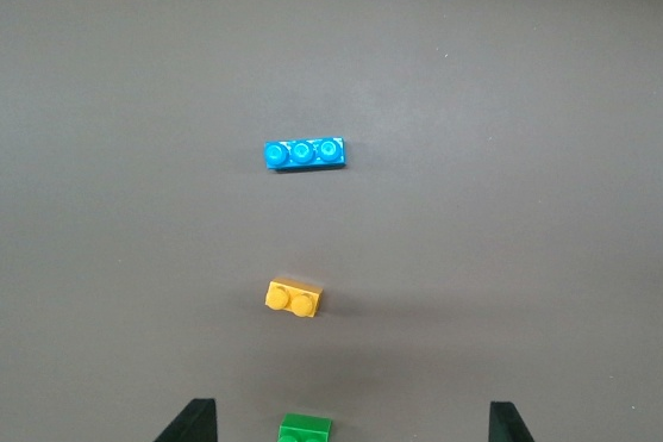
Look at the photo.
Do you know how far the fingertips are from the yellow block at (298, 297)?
16.0in.
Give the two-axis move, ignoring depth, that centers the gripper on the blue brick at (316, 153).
Left by 2.8in; up by 5.0in.
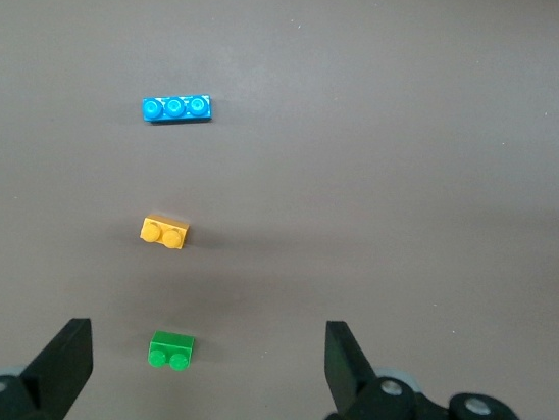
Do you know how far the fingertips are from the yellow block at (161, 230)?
16.2in.
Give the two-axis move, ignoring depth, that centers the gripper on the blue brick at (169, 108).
Left by 3.2in; up by 4.9in.
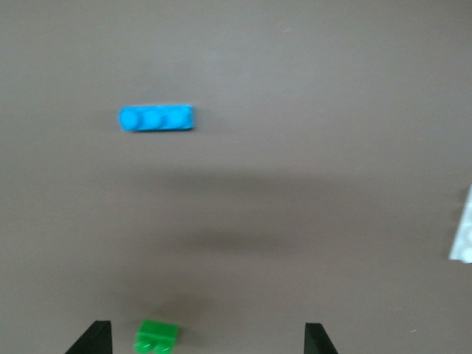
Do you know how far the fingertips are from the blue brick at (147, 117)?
13.3in.
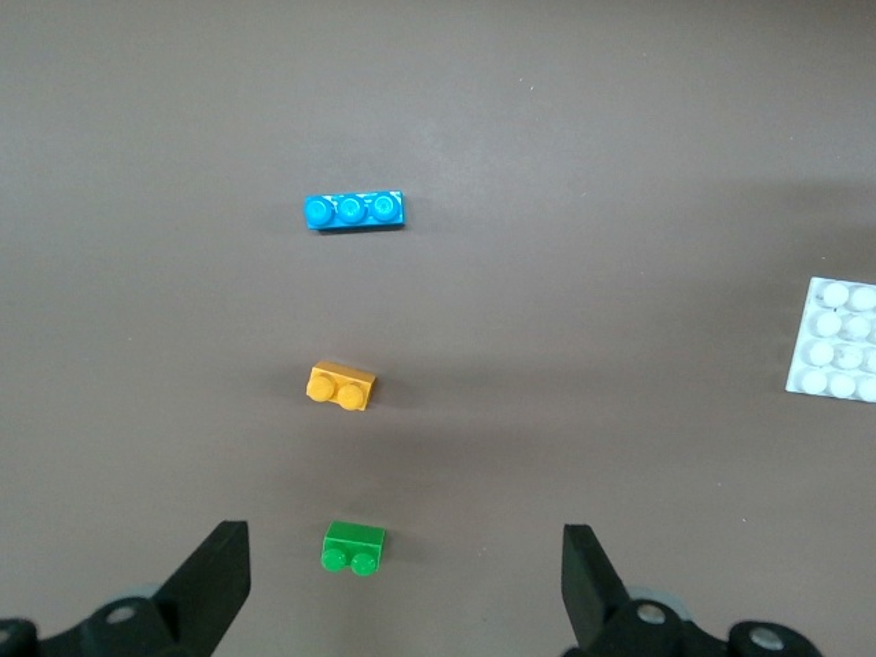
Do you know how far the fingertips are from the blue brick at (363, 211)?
15.4in.
